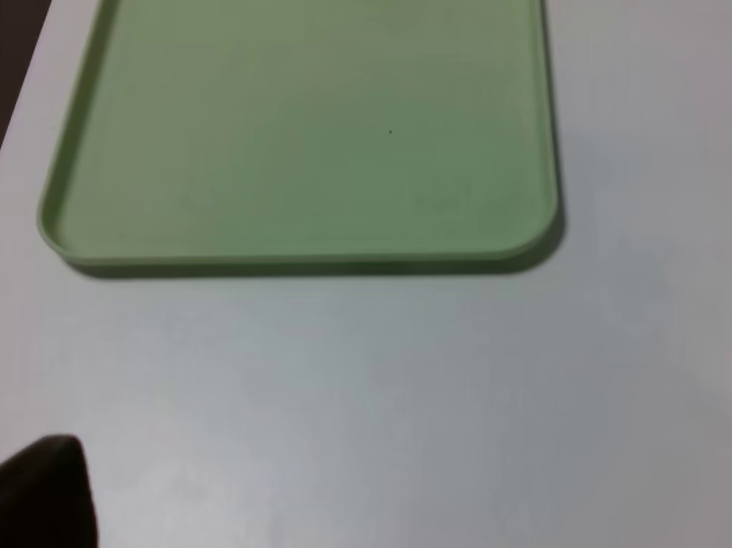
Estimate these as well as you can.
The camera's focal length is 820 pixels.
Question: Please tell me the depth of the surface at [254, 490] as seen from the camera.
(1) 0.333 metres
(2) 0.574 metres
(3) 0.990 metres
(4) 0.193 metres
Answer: (1) 0.333 metres

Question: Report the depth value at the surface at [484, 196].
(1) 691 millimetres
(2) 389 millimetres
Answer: (2) 389 millimetres

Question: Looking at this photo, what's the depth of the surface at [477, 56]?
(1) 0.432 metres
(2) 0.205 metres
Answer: (1) 0.432 metres

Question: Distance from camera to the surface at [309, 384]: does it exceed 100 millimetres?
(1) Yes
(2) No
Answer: (1) Yes

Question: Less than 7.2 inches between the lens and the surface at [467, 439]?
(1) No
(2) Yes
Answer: (1) No

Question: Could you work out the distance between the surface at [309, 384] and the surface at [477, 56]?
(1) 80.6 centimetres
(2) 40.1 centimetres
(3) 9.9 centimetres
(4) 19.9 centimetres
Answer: (4) 19.9 centimetres

